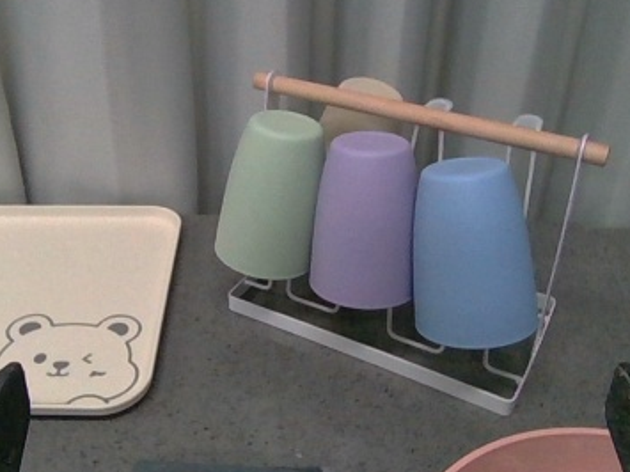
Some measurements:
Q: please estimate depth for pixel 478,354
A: ~52.8 centimetres
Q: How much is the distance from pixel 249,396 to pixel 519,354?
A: ~19.8 centimetres
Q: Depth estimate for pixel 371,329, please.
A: ~54.9 centimetres
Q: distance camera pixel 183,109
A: ~67.0 centimetres
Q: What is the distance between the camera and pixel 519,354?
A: ~52.9 centimetres
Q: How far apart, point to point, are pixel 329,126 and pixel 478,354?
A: ~19.9 centimetres
